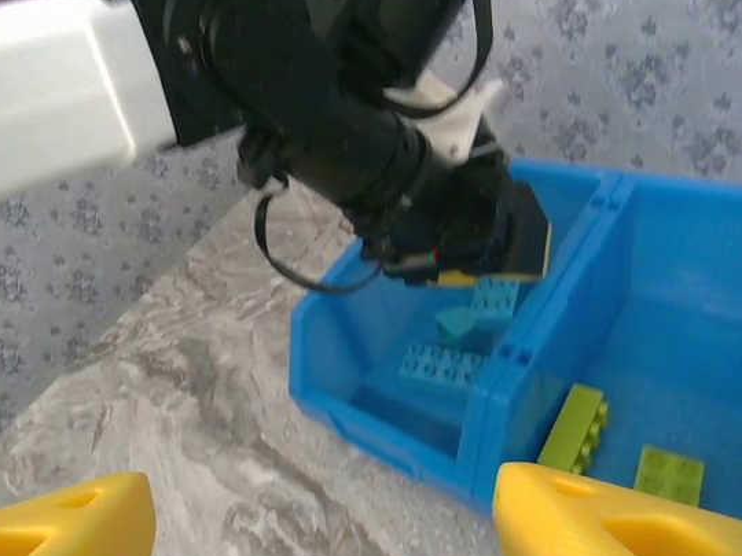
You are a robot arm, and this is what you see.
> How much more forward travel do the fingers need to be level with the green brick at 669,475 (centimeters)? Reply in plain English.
Counting only the direction the gripper points, the green brick at 669,475 is ahead of the jaw tips by 16.5 centimeters.
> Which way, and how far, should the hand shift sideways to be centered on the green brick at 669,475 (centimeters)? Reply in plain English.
I need to move sideways to line up with the green brick at 669,475, and the move is 20.7 centimeters to the right.
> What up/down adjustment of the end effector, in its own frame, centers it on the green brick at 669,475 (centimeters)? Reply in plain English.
The gripper's vertical error to the green brick at 669,475, expressed in its own frame, is 15.9 centimeters down.
